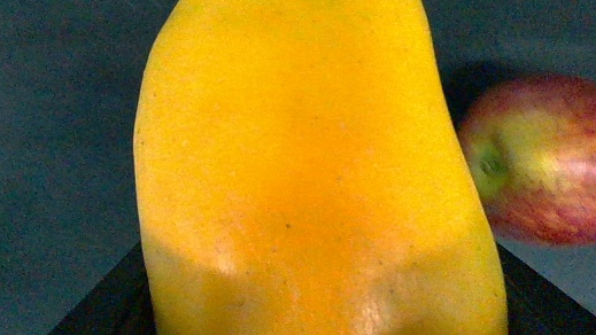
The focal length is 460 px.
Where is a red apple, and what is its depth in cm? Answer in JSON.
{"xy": [555, 161], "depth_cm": 16.9}
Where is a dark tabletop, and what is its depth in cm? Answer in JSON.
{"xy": [4, 51], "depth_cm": 26.8}
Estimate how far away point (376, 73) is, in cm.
7.1
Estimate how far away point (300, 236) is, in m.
0.07
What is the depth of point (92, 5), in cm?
26.9
